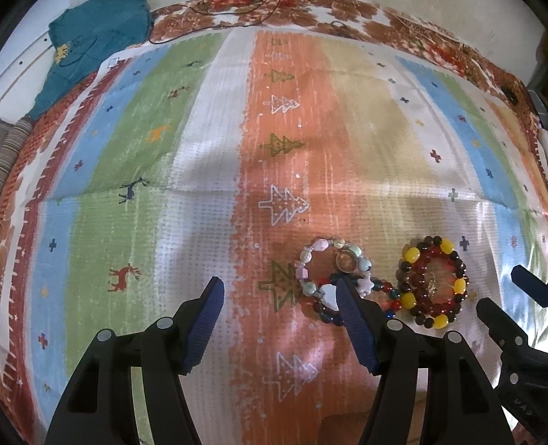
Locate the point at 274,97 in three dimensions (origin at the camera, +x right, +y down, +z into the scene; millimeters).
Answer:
(0, -151, 237)

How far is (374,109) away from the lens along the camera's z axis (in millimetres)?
238

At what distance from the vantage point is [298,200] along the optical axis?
0.612 feet

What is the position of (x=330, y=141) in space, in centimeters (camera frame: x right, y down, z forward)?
(5.8, -8.4, 21.3)

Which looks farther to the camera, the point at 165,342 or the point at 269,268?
the point at 269,268

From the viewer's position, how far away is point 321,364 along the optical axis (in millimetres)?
134

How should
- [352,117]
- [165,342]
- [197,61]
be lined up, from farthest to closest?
[197,61] → [352,117] → [165,342]

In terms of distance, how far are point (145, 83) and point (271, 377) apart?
1.368ft

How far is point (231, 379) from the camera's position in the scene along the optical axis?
123 millimetres

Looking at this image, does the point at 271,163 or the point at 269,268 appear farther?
the point at 271,163

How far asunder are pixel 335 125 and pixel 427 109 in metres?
0.189

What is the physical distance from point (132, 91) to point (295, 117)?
27.2 centimetres

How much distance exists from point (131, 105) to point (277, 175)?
25.4 centimetres

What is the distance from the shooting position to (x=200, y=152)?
0.659ft

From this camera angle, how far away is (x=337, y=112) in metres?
0.232

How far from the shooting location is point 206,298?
0.311 feet

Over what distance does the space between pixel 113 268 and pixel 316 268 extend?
0.568 feet

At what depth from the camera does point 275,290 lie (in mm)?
156

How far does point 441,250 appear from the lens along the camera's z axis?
0.521ft

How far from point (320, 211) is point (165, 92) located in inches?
10.53

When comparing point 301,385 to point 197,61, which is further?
point 197,61

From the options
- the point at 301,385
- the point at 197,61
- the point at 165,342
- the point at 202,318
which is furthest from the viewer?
the point at 197,61

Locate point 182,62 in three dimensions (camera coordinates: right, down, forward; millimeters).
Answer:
(-159, -275, 282)
